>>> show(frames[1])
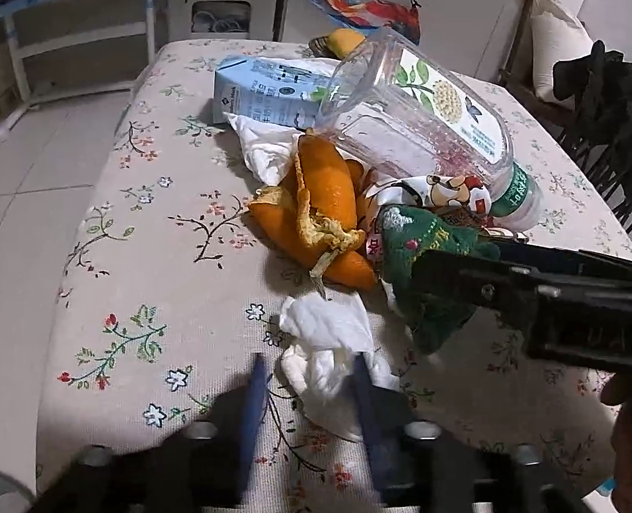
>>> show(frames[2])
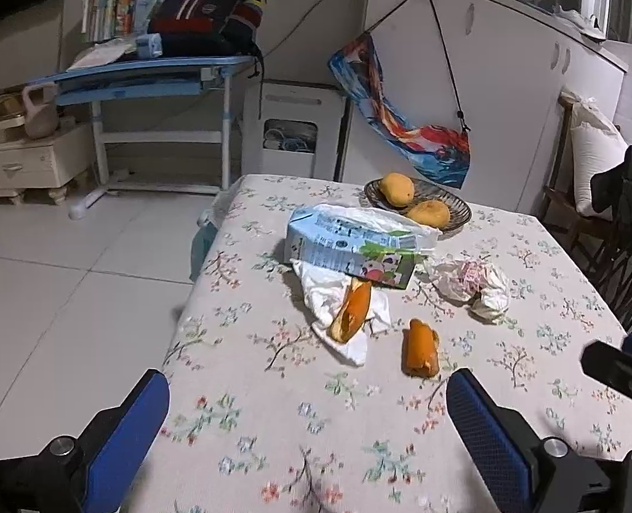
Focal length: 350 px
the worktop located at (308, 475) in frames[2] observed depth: 17.2 cm
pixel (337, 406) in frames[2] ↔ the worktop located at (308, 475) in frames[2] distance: 5.4 cm
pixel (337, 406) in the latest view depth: 21.6 cm
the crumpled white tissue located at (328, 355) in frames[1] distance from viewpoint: 13.2 cm
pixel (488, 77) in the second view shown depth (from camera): 105.8 cm
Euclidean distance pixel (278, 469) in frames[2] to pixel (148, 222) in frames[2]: 119.4 cm
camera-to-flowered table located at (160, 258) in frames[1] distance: 16.1 cm
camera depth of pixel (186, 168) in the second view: 146.7 cm
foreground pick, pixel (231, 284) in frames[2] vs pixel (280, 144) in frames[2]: pixel (231, 284) in frames[2]
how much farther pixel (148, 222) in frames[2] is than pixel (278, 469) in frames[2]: 100.9 cm
